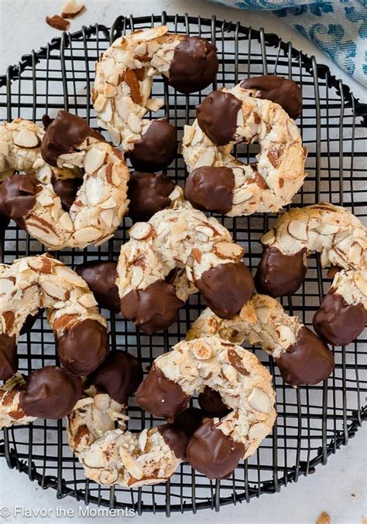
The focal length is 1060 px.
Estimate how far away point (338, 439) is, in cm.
62.6
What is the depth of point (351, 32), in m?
0.65
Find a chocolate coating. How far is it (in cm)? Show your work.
Position in the image: (152, 306)
Edge pixels: (121, 311), (182, 301)
Size in pixels = sqrt((182 - 121)^2 + (311 - 301)^2) = 62 px
Real size: about 3.3 cm
Depth = focal length * real size / size in pixels = 1060 * 3.3 / 62 = 56.4 cm
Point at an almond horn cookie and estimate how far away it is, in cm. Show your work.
Position in the image: (137, 86)
Edge pixels: (123, 149), (171, 35)
Size in pixels = sqrt((171 - 123)^2 + (149 - 35)^2) = 124 px
Real size: about 6.9 cm
Depth = focal length * real size / size in pixels = 1060 * 6.9 / 124 = 59.0 cm
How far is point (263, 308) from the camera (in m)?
0.59
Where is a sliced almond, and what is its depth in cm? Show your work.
Position in the image: (133, 85)
Edge pixels: (127, 69), (139, 104)
Size in pixels = sqrt((139 - 127)^2 + (104 - 69)^2) = 37 px
Real size: about 2.1 cm
Depth = focal length * real size / size in pixels = 1060 * 2.1 / 37 = 60.2 cm
